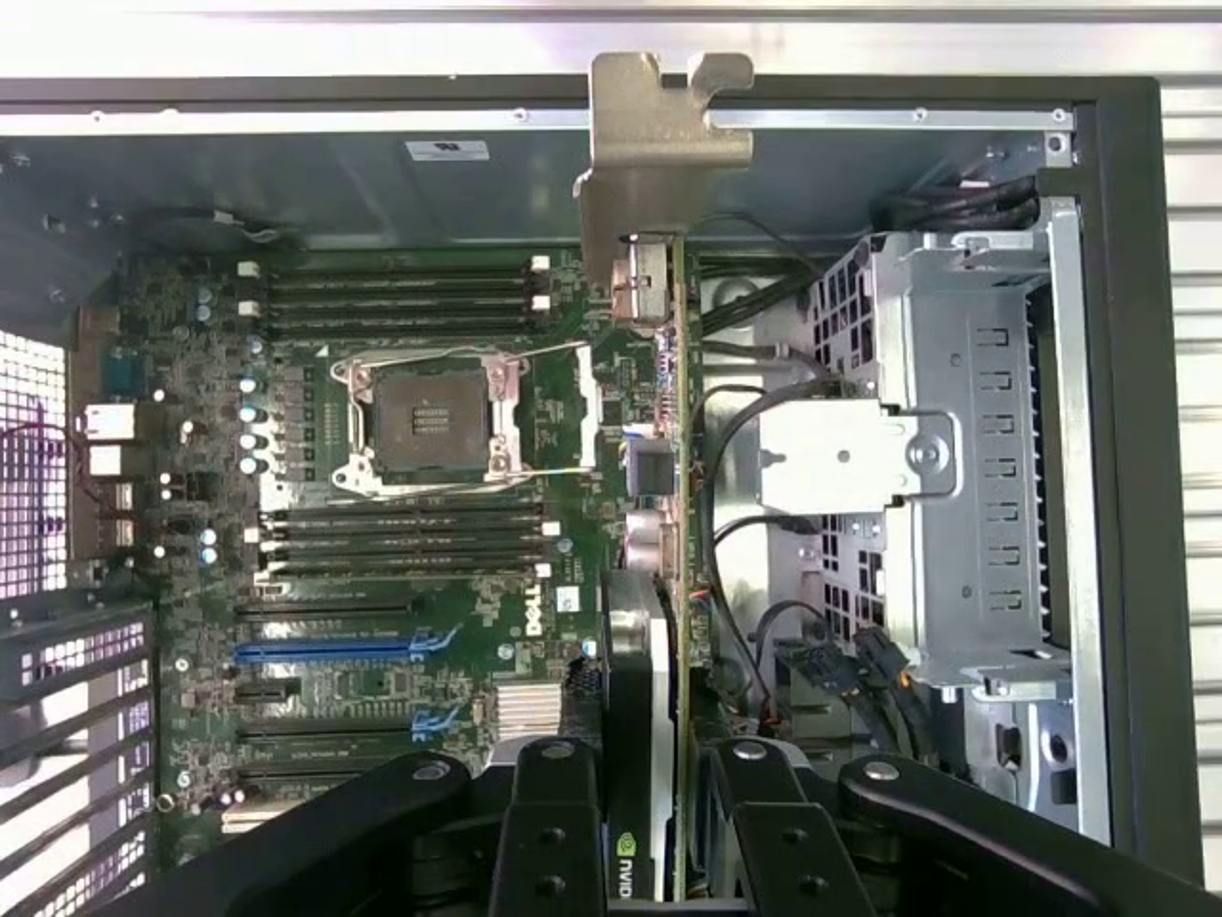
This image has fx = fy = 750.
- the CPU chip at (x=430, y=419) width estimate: 0.06 metres
